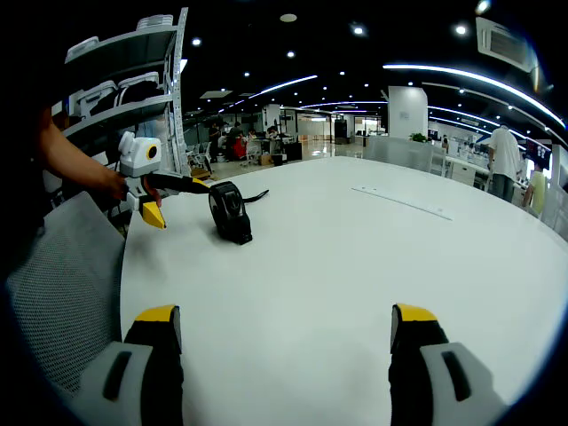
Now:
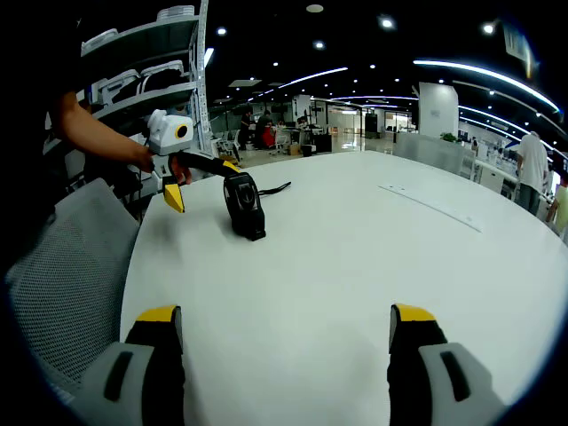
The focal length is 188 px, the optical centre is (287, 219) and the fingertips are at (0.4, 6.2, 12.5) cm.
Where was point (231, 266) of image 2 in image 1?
[223, 270]
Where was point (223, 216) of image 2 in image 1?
[208, 224]
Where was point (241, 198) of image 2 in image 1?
[228, 205]
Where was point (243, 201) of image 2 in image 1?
[230, 207]
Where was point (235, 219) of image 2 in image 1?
[221, 227]
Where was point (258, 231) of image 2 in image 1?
[245, 235]
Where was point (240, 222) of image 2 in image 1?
[226, 228]
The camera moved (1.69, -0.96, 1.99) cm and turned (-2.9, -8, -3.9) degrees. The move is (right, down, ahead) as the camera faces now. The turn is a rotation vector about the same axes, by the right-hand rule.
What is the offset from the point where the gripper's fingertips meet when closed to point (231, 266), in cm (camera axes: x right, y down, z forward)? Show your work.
Same point in image 1: (223, 270)
Lens distortion: too large to triangulate
Estimated depth ≈ 22.7 cm
Right of the camera ≈ -7.2 cm
Down from the camera ≈ 6.0 cm
From the fingertips = (right, down, depth) - fingertips = (-7.2, 6.0, 22.7) - (0.4, 6.2, 12.5) = (-7.6, -0.2, 10.2) cm
Between the fingers? no
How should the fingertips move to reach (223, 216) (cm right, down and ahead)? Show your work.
Same point in image 1: (208, 224)
Lens distortion: too large to triangulate
Estimated depth ≈ 35.2 cm
Right of the camera ≈ -12.6 cm
Down from the camera ≈ -0.7 cm
From the fingertips = (right, down, depth) - fingertips = (-12.6, -0.7, 35.2) - (0.4, 6.2, 12.5) = (-13.0, -6.9, 22.7) cm
Between the fingers? no
